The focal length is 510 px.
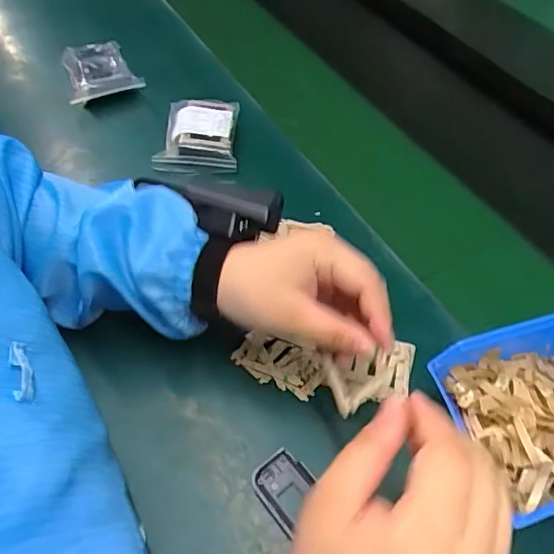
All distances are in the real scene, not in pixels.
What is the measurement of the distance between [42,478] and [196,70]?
29.68 inches

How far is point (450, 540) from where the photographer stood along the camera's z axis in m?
0.202

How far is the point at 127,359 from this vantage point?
1.402ft

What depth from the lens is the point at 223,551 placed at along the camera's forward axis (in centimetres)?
35.0

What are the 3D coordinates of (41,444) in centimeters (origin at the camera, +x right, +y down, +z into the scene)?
(-12.2, 8.6, 26.5)

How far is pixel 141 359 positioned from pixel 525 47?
94.3 cm

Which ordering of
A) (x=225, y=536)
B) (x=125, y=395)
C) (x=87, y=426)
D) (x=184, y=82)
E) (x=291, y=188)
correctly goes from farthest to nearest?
(x=184, y=82) → (x=291, y=188) → (x=125, y=395) → (x=225, y=536) → (x=87, y=426)

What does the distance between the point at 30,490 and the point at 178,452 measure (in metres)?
0.151

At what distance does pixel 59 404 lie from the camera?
11.57 inches

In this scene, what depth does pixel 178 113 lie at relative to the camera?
61.5 cm

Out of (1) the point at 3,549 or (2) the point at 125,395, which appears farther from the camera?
(2) the point at 125,395

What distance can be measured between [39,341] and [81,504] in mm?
96

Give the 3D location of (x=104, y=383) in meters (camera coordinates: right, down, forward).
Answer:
(-0.140, 0.087, 0.416)

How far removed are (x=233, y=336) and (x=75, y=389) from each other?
138 millimetres

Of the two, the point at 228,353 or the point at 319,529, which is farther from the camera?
the point at 228,353

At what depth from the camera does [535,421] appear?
0.364 metres

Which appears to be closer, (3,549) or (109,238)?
(3,549)

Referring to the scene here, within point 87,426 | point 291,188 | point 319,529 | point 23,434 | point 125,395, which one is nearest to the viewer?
point 319,529

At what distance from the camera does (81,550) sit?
258 mm

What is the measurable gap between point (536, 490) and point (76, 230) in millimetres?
370

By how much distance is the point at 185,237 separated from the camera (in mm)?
358

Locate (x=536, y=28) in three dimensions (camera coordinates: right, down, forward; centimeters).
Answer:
(48.7, -46.5, 96.1)

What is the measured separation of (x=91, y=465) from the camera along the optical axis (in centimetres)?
29.3
